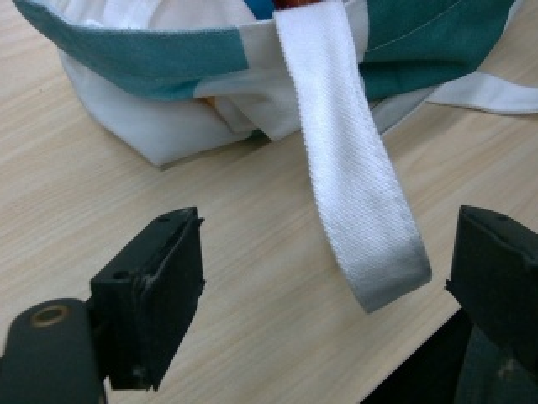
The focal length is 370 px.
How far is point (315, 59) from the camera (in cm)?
11.5
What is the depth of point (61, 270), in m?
0.16
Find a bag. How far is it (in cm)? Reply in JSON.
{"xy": [194, 74], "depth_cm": 13.8}
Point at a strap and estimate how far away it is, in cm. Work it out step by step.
Location: (365, 211)
Opposite edges: (310, 166), (380, 142)
Span in pixels = √((380 − 310)² + (166 − 142)²) = 74 px
Actual span ≈ 2.1 cm
Depth = focal length × actual span / span in pixels = 370 × 2.1 / 74 = 10.5 cm
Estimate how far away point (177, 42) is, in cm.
12.4
